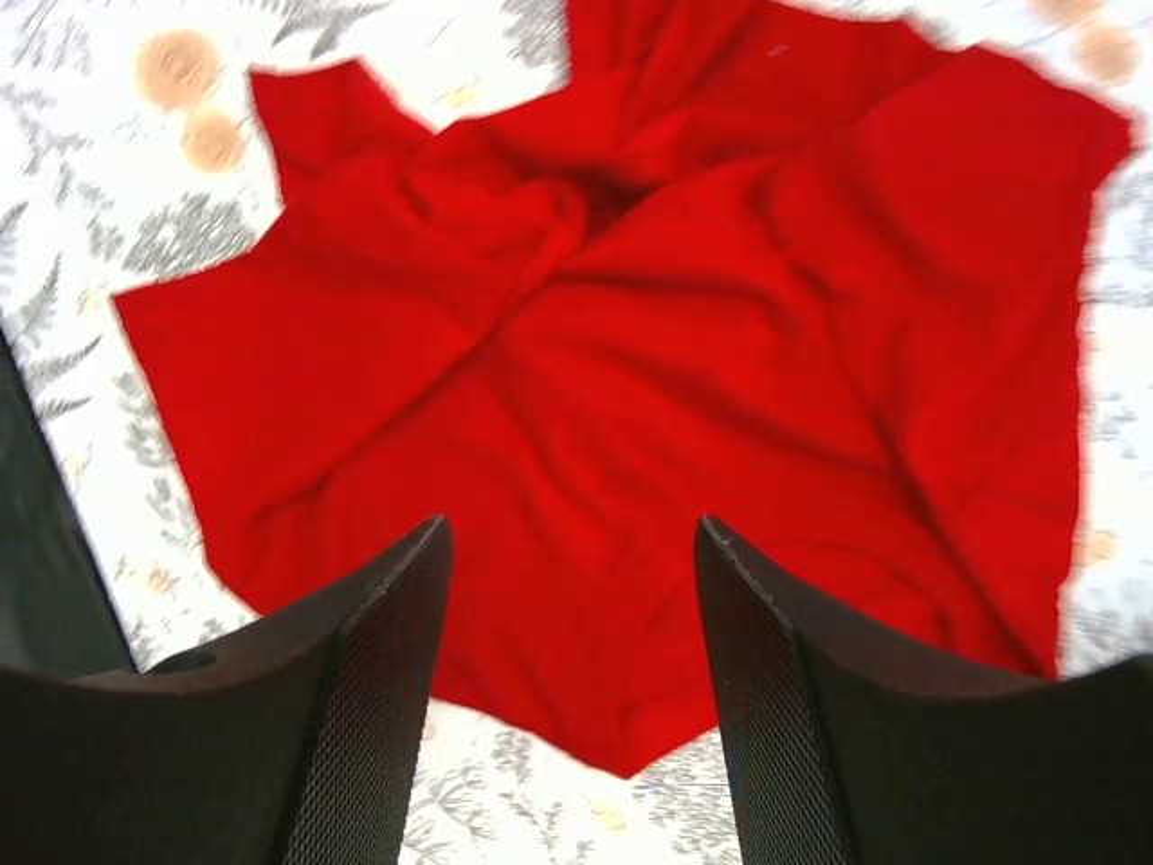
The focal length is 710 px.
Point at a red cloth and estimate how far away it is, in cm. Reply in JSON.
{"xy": [750, 278], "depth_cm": 28.0}
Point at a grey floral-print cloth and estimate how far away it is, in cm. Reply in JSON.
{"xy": [137, 179], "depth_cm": 31.9}
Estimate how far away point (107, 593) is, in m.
0.301
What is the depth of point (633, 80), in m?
0.313
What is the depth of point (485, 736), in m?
0.299
